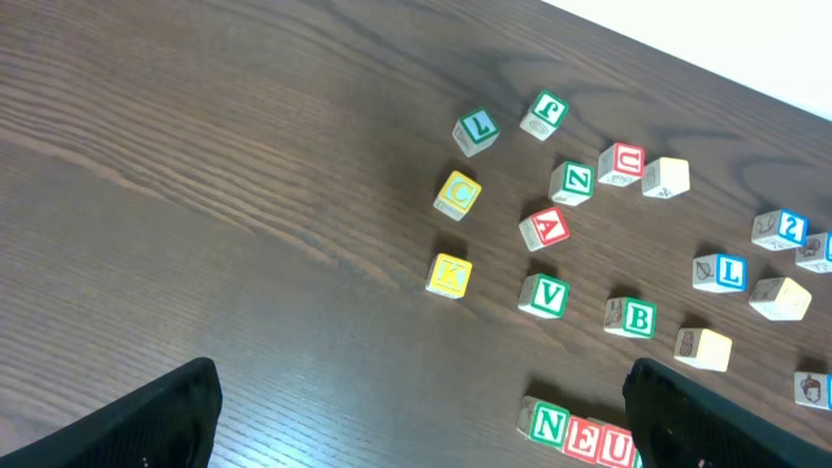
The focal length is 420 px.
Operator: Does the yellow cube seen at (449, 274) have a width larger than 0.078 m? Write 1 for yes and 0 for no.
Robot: 0
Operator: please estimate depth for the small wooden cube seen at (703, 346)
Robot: 0.368 m
